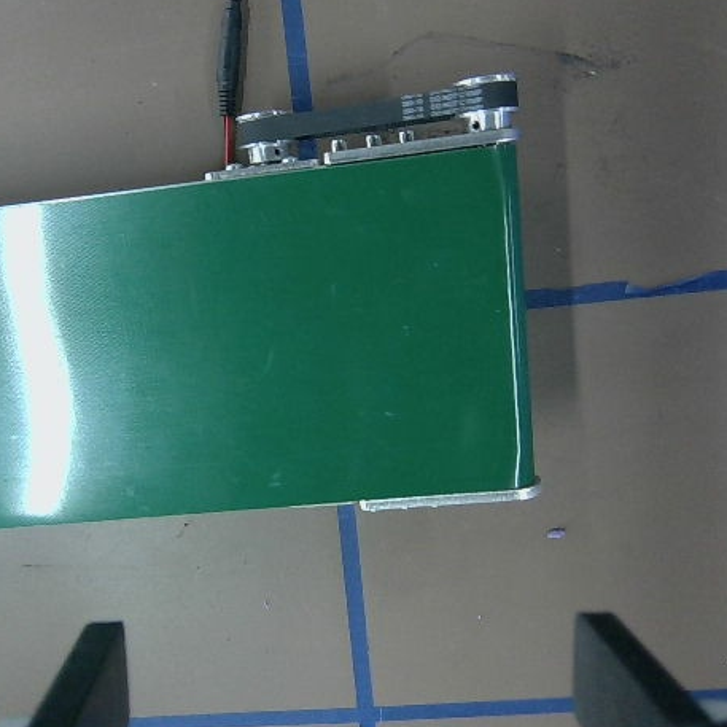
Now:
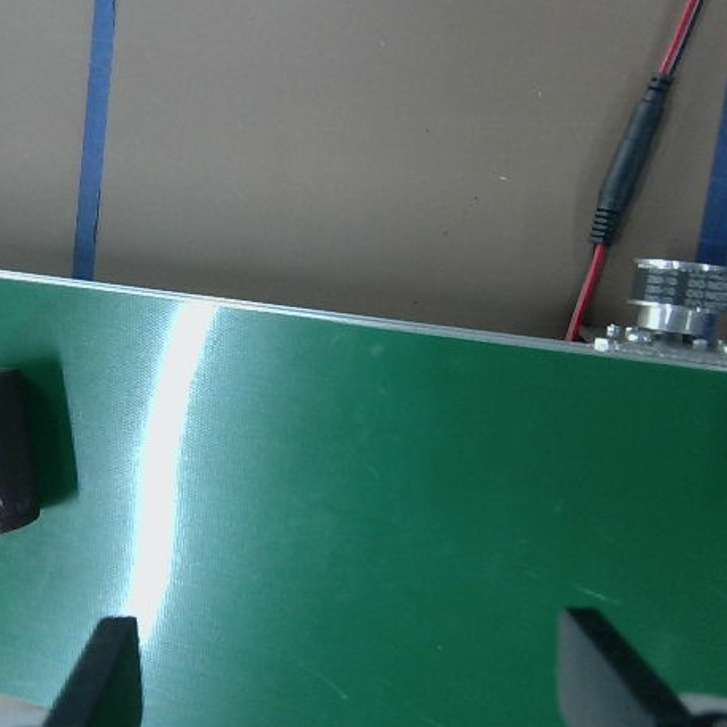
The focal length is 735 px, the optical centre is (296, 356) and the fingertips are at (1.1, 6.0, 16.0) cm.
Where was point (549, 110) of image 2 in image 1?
[170, 28]
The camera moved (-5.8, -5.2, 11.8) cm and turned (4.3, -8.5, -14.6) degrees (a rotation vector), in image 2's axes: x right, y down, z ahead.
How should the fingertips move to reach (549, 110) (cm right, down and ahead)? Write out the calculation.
Same point in image 1: (170, 28)
Lens distortion: small
Corrected for the turn = (170, 28) rotated by (-4.3, 8.5, 14.6) degrees = (358, 87)
Parallax in x = 358 − 549 = -191 px
Pixels from centre = 358 − 296 = 62 px
Depth = (focal length × move right − pixels from centre × move ahead) / parallax = (735 × (-5.8) − 62 × 11.8) / (-191) = (-4263 − 731.6) / (-191) = -4994.6 / (-191) = 26.1 cm
Right of the camera = (x − centre x) × depth / focal length = (549 − 296) × 26.1 / 735 = 9.0 cm
Down from the camera = (y − centre y) × depth / focal length = (110 − 356) × 26.1 / 735 = -8.7 cm
Offset = (right, down, depth) − fingertips = (9.0, -8.7, 26.1) − (1.1, 6.0, 16.0) = (7.9, -14.7, 10.1) cm
Between the fingers? no
